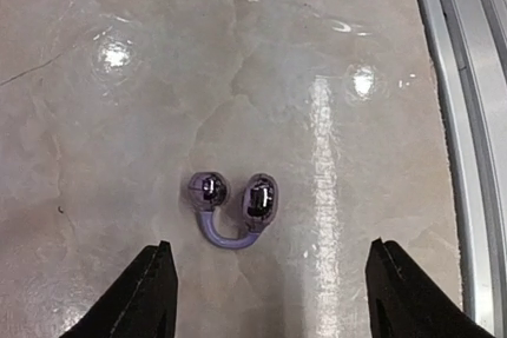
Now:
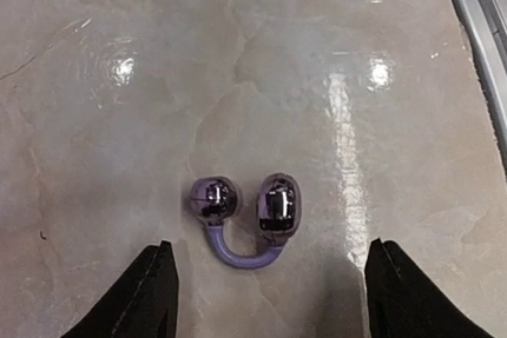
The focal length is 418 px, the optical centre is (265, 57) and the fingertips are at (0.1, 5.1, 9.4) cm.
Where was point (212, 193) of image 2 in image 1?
[207, 185]
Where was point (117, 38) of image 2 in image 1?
[133, 46]
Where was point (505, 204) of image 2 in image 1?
[450, 218]
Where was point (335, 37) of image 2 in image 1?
[320, 62]
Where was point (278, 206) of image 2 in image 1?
[260, 200]
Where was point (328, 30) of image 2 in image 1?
[314, 55]
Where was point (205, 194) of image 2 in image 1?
[201, 185]
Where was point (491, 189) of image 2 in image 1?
[439, 204]
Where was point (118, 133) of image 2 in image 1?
[130, 128]
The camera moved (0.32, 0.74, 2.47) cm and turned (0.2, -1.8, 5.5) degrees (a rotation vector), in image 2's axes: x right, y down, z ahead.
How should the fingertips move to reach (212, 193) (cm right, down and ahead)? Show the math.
In image 1: (207, 185)
Lens distortion: small
Without the rotation = (207, 185) rotated by (-0.2, 1.8, -5.5) degrees = (233, 190)
Parallax in x = 233 − 212 = 21 px
Pixels from centre = 233 − 265 = -32 px
Depth = (focal length × move right − pixels from centre × move ahead) ÷ parallax = (418 × 0.32 − (-32) × 2.47) ÷ 21 = (133.76 − (-79.04)) ÷ 21 = 212.8 ÷ 21 = 10.1 cm
Right of the camera = (x − centre x) × depth ÷ focal length = (212 − 265) × 10.1 ÷ 418 = -1.3 cm
Down from the camera = (y − centre y) × depth ÷ focal length = (193 − 57) × 10.1 ÷ 418 = 3.3 cm
From the fingertips = (right, down, depth) − fingertips = (-1.3, 3.3, 10.1) − (0.1, 5.1, 9.4) = (-1.4, -1.8, 0.7) cm
Between the fingers? maybe
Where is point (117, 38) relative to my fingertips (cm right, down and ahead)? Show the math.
In image 1: (133, 46)
Lens distortion: small
Without the rotation = (133, 46) rotated by (-0.2, 1.8, -5.5) degrees = (147, 60)
Parallax in x = 147 − 117 = 30 px
Pixels from centre = 147 − 265 = -118 px
Depth = (focal length × move right − pixels from centre × move ahead) ÷ parallax = (418 × 0.32 − (-118) × 2.47) ÷ 30 = (133.76 − (-291.46)) ÷ 30 = 425.22 ÷ 30 = 14.2 cm
Right of the camera ≈ -5.3 cm
Down from the camera ≈ -0.7 cm
From the fingertips = (right, down, depth) − fingertips = (-5.3, -0.7, 14.2) − (0.1, 5.1, 9.4) = (-5.4, -5.8, 4.8) cm
Between the fingers? no
